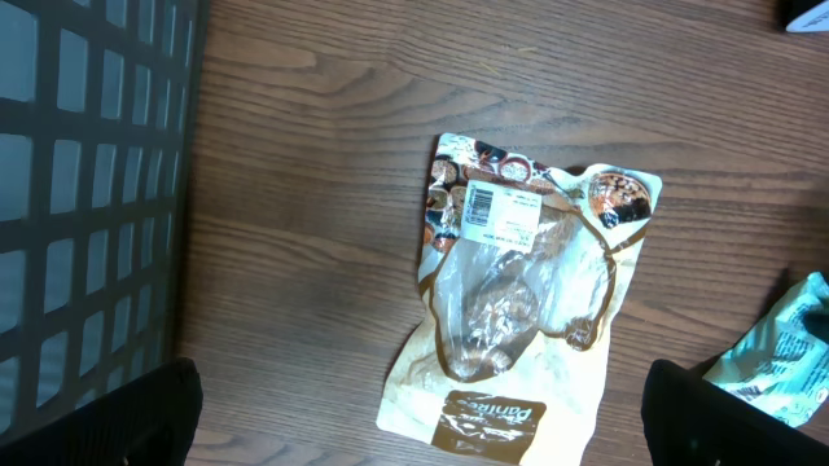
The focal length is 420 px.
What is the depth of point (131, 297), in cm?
22.4
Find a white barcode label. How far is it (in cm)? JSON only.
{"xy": [501, 209], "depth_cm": 27.4}
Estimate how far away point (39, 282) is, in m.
0.148
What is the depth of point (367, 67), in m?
0.285
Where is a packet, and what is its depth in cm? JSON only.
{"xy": [534, 234], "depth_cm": 27.7}
